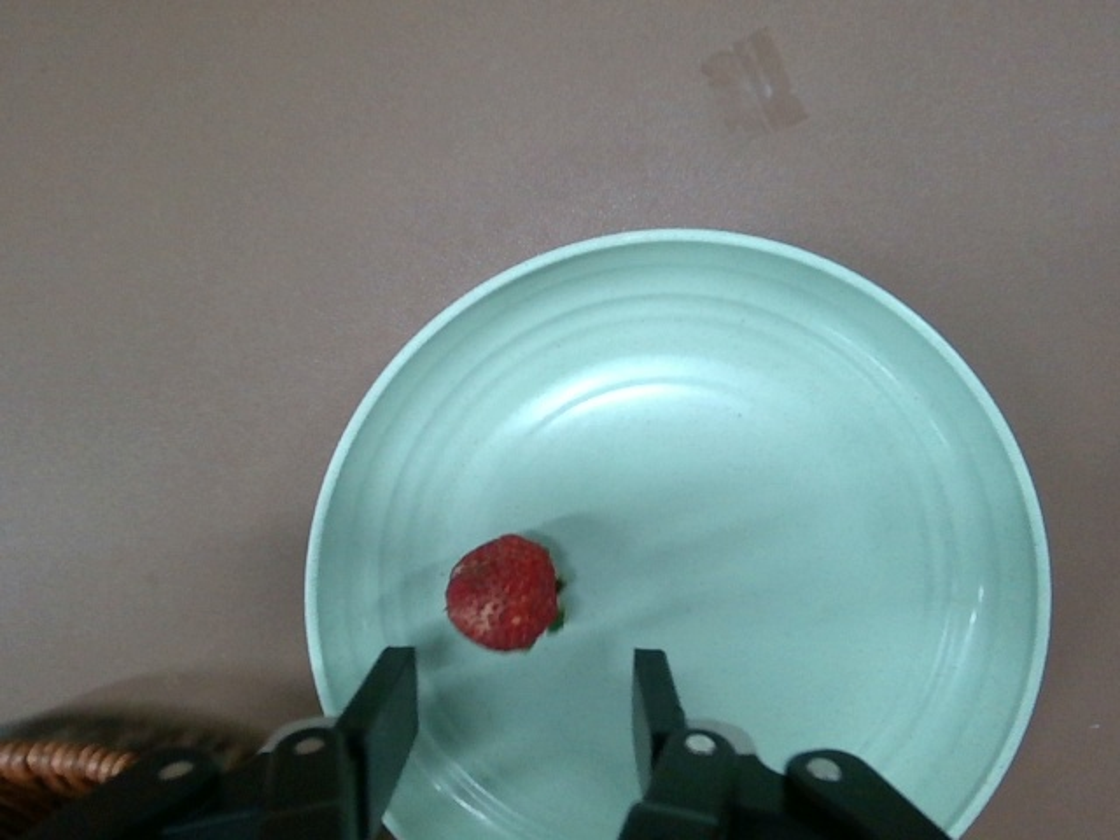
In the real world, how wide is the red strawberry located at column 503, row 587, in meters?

0.030

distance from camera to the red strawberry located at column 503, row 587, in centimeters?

17.7

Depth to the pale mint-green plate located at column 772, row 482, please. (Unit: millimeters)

200

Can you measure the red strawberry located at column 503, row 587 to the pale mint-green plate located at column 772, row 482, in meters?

0.085

